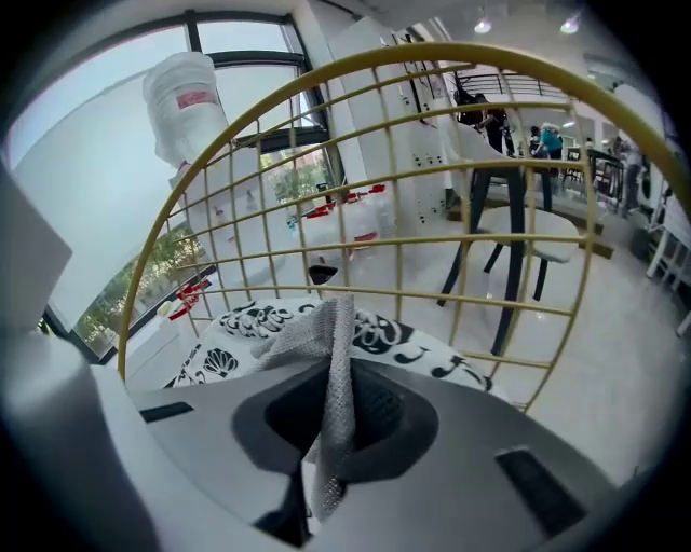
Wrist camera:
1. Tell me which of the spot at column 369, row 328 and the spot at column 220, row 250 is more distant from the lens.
The spot at column 220, row 250
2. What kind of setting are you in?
You are indoors in a bright room with large windows, a pale shiny floor and people in the background.
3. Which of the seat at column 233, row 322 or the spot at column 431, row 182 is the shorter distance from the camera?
The seat at column 233, row 322
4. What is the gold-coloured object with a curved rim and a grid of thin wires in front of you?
It looks like a wire basket.
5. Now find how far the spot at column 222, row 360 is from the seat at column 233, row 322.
Around 6 cm
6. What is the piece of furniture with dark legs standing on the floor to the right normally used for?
It is normally used for sitting on.
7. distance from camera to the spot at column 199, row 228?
Around 39 cm
